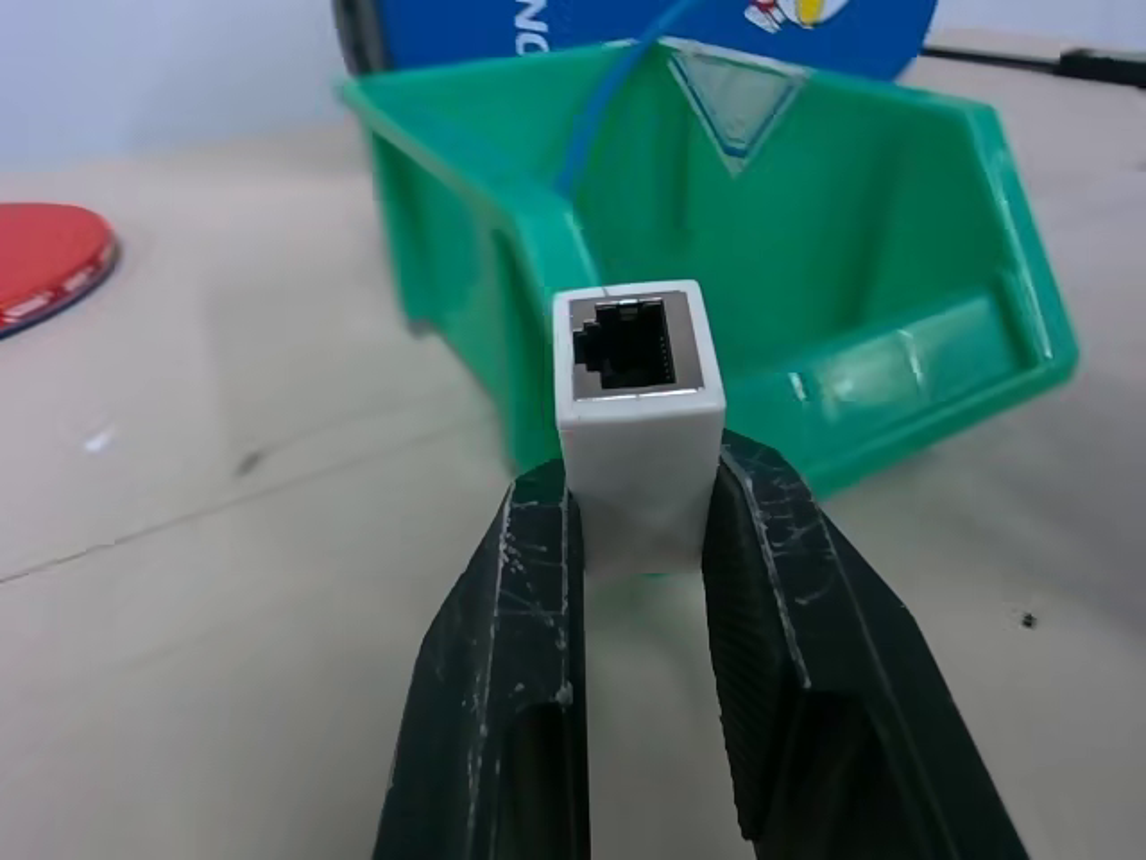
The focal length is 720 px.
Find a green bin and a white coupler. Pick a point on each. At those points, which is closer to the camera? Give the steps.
Green bin: at (862, 233), depth: about 18.5 cm
White coupler: at (636, 416), depth: about 7.6 cm
Depths: 7.6 < 18.5
Closer to the camera: white coupler
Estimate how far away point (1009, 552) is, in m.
0.145
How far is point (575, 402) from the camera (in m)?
0.077
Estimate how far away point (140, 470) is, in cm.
19.2
